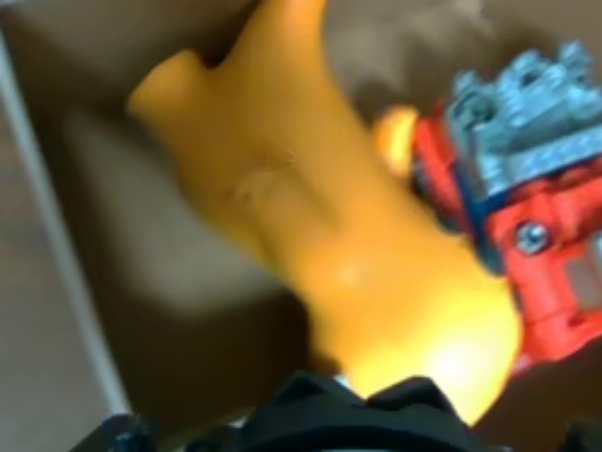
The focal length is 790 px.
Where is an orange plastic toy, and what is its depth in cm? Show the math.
Position in the image: (288, 180)
Edges: (238, 43), (482, 409)
Apparent size = √((482 − 238)² + (409 − 43)²) = 440 px
Physical size ≈ 12.5 cm
Depth = focal length × physical size ÷ apparent size = 790 × 12.5 ÷ 440 = 22.4 cm
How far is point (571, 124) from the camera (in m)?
0.25
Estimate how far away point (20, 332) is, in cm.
25.1
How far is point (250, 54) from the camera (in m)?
0.23
